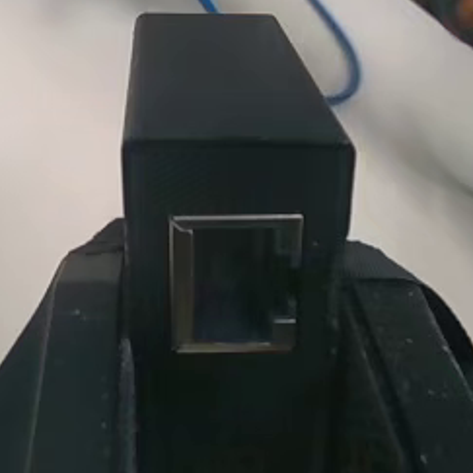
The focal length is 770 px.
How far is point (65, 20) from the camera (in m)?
0.31
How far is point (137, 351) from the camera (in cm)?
7.4
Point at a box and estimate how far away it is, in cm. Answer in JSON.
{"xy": [232, 222], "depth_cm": 7.1}
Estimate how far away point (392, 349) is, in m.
0.07
